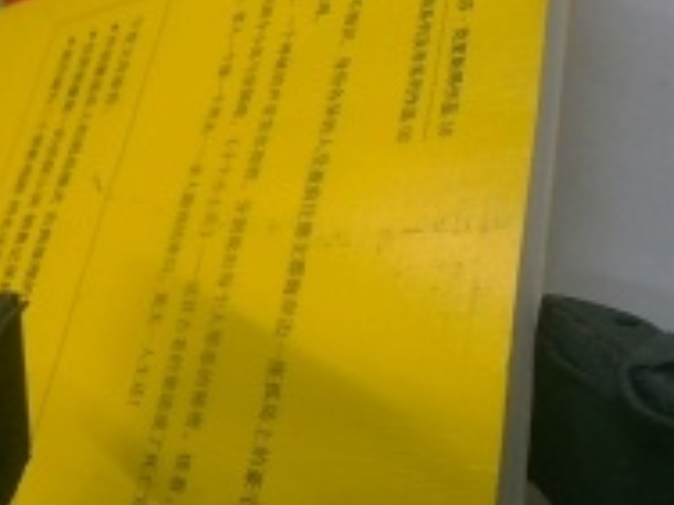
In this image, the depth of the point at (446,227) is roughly 3.7 inches.
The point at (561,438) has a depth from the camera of 3.4 inches.
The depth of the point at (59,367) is 4.5 inches.
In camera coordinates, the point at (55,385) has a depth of 4.4 inches.
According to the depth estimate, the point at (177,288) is 4.3 inches from the camera.
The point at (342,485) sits 3.3 inches from the camera.
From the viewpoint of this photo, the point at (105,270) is 4.8 inches away.
